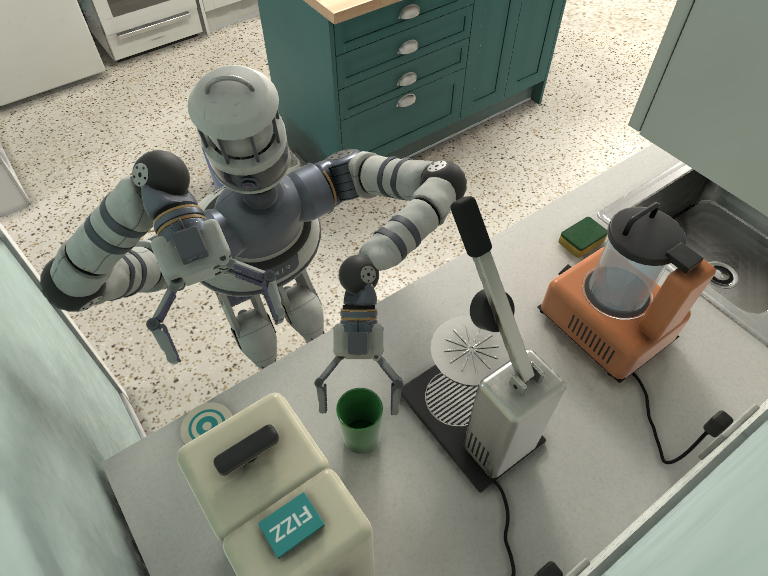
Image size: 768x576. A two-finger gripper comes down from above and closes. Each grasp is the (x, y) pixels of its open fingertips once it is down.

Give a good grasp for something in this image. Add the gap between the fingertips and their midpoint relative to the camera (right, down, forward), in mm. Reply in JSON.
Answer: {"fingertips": [[339, 438], [386, 427]], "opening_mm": 82, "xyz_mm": [-35, 243, 984]}

